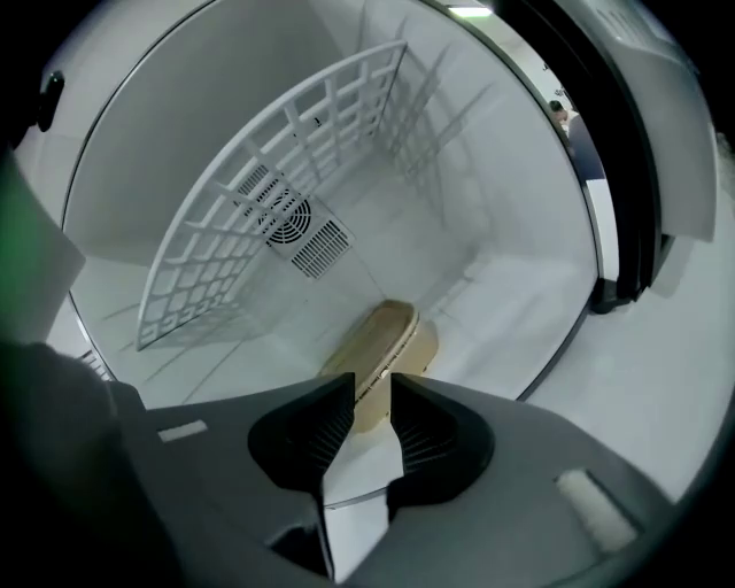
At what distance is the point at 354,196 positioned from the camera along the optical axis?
0.775ft

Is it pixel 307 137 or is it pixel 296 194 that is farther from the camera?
pixel 296 194

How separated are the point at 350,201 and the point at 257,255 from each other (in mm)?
162

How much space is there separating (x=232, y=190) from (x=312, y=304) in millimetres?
196

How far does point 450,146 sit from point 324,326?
28.9 cm

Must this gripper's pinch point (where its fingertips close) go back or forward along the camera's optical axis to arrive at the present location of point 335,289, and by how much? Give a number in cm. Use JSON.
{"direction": "forward", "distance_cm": 15.8}

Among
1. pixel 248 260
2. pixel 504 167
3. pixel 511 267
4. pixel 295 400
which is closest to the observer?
pixel 295 400

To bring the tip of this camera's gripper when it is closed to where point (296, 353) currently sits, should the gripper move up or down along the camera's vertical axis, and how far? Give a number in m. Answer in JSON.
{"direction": "down", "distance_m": 0.056}

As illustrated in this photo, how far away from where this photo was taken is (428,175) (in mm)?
192

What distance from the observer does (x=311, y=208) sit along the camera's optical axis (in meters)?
0.23

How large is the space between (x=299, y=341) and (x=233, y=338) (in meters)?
0.10

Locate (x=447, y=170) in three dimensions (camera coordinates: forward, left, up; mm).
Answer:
(163, -88, 135)

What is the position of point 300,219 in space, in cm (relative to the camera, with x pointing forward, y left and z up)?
(23.1, 9.9, 10.2)

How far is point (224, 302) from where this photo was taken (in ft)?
0.77

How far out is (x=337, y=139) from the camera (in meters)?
0.15

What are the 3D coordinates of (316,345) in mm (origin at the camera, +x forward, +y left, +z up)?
(279, 89, -93)

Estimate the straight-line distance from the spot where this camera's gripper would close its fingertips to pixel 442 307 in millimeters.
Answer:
178

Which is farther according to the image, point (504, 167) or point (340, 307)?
point (340, 307)

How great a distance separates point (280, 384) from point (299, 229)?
9.37 inches

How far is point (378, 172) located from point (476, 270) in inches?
8.07

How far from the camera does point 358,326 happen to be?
0.912ft

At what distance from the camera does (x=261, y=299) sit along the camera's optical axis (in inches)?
9.98

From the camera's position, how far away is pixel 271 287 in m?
0.25

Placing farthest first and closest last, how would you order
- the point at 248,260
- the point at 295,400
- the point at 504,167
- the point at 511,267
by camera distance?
the point at 248,260 → the point at 511,267 → the point at 504,167 → the point at 295,400

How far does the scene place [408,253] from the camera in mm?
262

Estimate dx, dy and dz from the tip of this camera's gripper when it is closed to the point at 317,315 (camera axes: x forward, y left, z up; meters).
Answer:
(0.163, 0.075, 0.013)

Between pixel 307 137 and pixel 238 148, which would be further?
pixel 238 148
